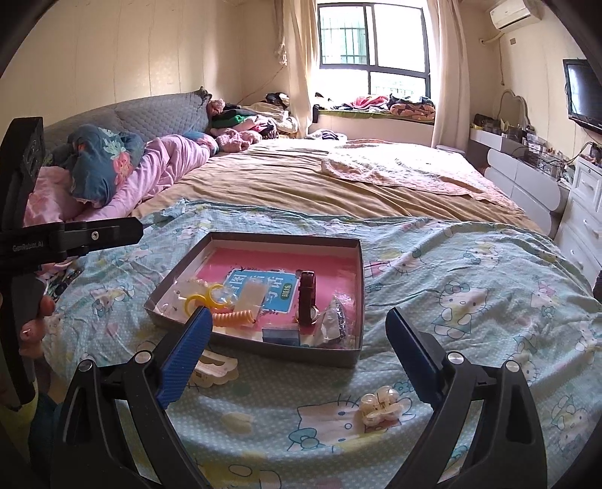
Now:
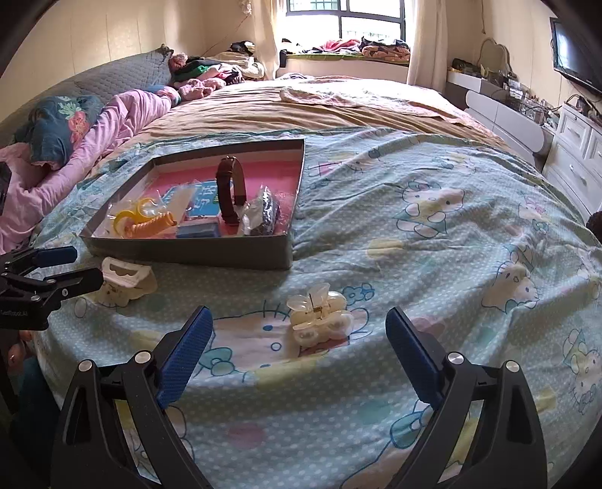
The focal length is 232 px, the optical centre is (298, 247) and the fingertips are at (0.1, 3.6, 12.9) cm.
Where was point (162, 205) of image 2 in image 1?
[232, 293]
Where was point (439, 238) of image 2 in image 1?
[464, 338]
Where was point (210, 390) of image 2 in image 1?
[306, 459]
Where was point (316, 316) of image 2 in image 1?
[381, 408]
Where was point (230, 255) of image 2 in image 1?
[308, 357]
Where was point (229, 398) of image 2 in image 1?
[318, 463]
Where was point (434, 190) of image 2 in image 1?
[464, 292]
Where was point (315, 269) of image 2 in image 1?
[374, 368]
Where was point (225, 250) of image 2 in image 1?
[308, 355]
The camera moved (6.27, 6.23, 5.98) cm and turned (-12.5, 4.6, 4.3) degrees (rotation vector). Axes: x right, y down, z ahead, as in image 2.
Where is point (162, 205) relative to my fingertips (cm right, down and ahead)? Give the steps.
Match in image 1: (232, 293)
Lens distortion: too large to triangulate
Depth by eye ~ 27.4 cm
Right of the camera ~ -18.7 cm
Down from the camera ~ -5.8 cm
Offset = (right, down, depth) - fingertips = (-18.7, -5.8, 27.4) - (0.1, 3.6, 12.9) = (-18.8, -9.4, 14.5) cm
If I closed now, would that point be between the fingertips? no
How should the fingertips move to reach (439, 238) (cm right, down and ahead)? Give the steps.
Match in image 1: (464, 338)
Lens distortion: too large to triangulate
Depth by eye ~ 21.7 cm
Right of the camera ~ 15.2 cm
Down from the camera ~ -1.0 cm
Offset = (right, down, depth) - fingertips = (15.2, -1.0, 21.7) - (0.1, 3.6, 12.9) = (15.1, -4.6, 8.8) cm
If I closed now, would that point be between the fingertips? no
